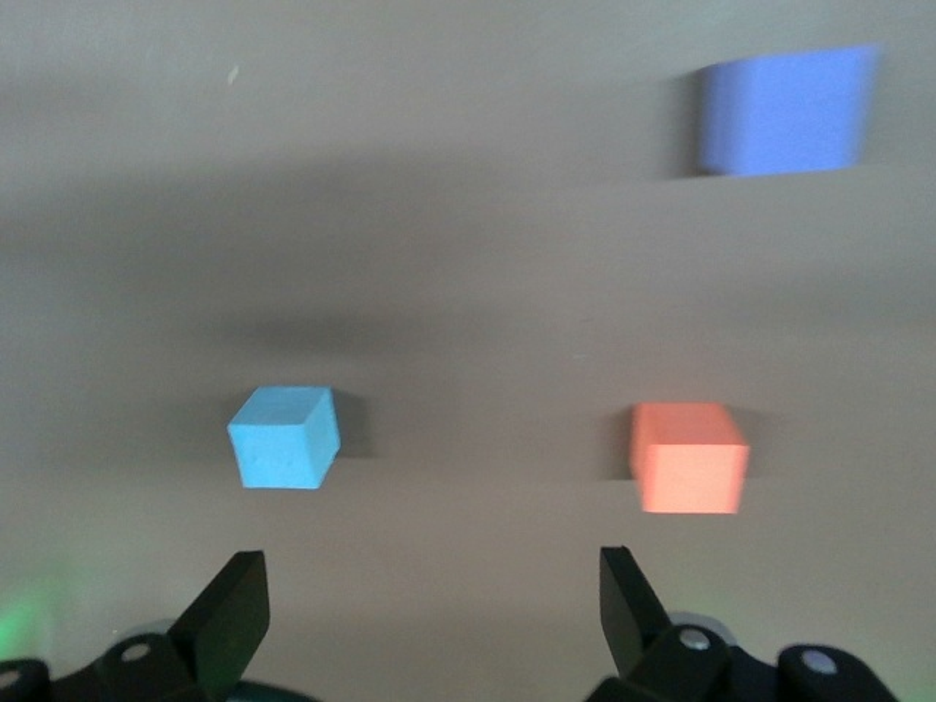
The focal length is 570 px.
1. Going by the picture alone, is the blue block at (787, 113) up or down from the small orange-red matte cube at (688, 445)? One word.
Up
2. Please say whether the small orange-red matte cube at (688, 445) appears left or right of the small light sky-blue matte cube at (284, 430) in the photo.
Right
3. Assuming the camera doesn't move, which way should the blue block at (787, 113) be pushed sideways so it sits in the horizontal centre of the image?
Left
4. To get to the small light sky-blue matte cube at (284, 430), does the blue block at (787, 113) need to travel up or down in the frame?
Down
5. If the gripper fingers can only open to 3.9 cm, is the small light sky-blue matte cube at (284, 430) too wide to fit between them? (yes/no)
Yes
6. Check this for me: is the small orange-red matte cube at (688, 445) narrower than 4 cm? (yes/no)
No
